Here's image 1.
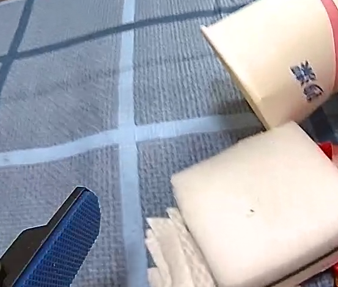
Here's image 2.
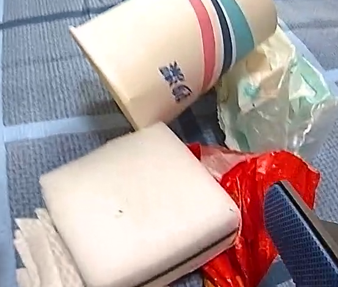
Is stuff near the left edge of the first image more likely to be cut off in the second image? yes
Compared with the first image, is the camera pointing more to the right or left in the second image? right
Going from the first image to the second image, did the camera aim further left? no
